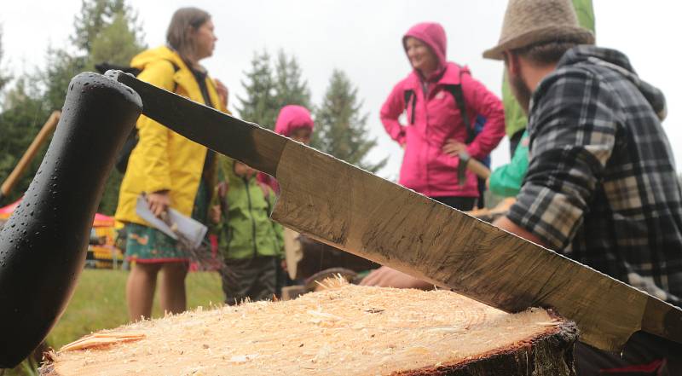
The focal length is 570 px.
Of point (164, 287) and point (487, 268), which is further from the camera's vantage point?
point (164, 287)

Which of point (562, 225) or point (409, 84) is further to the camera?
point (409, 84)

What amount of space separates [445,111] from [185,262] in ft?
7.24

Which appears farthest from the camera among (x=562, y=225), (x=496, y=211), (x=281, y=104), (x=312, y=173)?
(x=281, y=104)

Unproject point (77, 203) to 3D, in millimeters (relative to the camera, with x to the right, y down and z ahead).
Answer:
(-337, 20, 730)

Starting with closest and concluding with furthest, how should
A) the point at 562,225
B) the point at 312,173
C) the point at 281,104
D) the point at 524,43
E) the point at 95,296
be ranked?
the point at 312,173 → the point at 562,225 → the point at 524,43 → the point at 95,296 → the point at 281,104

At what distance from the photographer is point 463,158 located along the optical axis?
13.5ft

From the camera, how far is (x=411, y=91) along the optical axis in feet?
15.1

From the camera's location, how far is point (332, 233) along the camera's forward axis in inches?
34.4

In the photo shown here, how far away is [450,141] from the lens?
4.22 metres

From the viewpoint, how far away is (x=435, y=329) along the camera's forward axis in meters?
1.03

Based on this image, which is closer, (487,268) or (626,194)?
(487,268)

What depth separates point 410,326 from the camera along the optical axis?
1083 mm

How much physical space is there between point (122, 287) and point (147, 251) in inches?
235

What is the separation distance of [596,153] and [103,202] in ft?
49.3

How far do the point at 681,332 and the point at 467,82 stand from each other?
3.35 m

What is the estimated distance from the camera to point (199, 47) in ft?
11.1

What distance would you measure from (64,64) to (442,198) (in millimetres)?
15387

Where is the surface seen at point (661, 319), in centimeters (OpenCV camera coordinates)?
(60, 24, 106)

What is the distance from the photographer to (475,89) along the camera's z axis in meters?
4.23

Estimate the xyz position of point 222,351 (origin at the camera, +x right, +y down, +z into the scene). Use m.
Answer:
(-0.21, 0.29, 1.00)

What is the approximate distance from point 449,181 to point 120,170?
224cm

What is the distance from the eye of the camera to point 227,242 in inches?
167
